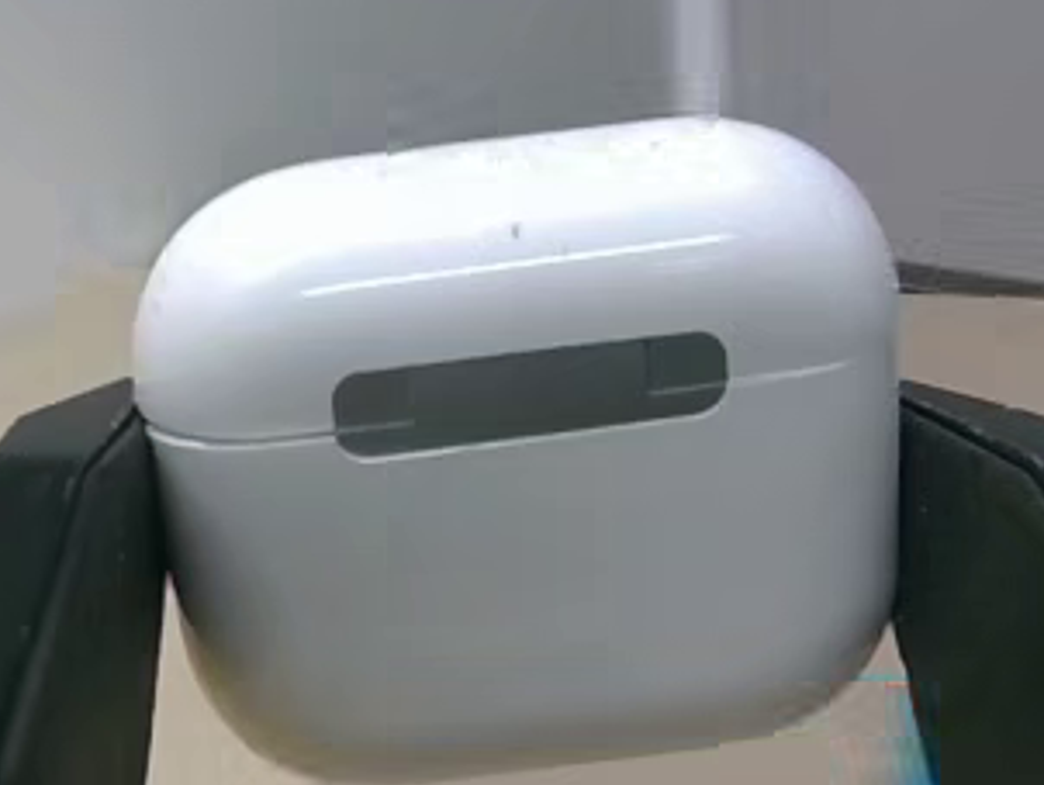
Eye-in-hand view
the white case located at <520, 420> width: 47 mm.
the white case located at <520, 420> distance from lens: 84 mm.
